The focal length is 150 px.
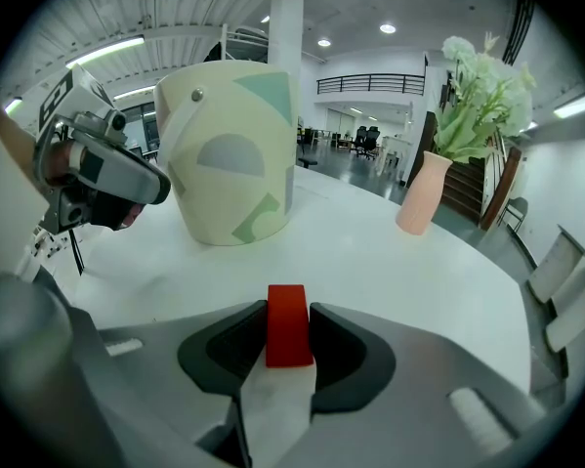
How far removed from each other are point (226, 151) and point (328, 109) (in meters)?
6.096

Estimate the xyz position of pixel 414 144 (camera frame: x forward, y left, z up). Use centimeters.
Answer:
(170.2, -191.5, 139.4)

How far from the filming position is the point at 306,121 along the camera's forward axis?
4594 mm

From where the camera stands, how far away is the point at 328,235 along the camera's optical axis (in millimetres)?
199

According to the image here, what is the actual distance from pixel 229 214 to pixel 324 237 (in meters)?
0.121

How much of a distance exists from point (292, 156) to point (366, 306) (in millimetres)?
180

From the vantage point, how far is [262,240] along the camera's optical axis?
18.4 cm

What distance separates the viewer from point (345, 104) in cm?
399.3

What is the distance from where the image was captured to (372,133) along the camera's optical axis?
362.6 centimetres

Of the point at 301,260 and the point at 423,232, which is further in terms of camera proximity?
the point at 423,232

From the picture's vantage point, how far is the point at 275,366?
0.073 metres

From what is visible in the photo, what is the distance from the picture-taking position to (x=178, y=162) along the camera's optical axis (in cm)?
11.1

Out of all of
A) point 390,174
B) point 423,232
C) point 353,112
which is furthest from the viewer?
point 353,112

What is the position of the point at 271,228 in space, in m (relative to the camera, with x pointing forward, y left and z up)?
(0.184, 0.027, 0.007)

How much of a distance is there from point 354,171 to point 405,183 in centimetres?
99.7

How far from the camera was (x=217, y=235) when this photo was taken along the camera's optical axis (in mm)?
162

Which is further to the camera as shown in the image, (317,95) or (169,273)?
(317,95)

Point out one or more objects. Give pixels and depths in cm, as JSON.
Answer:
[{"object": "single red block", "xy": [289, 325], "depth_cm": 9.6}]
